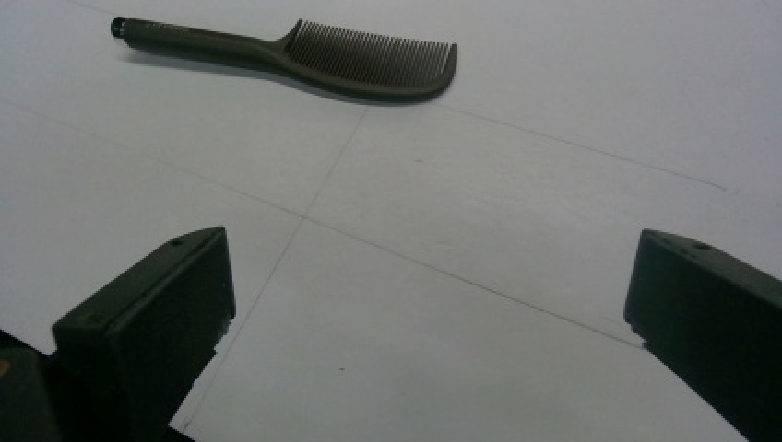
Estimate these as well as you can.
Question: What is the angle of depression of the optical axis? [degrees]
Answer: 65

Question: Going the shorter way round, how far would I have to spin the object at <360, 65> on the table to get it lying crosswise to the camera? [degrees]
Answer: 14

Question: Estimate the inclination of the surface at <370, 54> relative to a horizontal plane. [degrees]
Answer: 4

